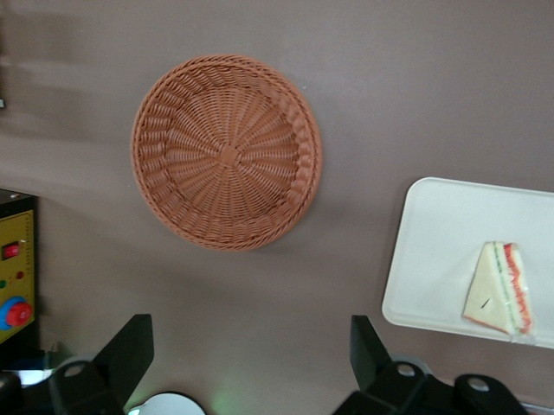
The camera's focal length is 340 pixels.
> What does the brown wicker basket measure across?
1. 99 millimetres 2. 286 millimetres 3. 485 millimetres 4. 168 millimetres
2. 286 millimetres
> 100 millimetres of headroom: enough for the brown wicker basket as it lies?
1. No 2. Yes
2. Yes
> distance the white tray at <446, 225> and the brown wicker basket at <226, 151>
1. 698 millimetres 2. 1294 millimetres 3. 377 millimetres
3. 377 millimetres
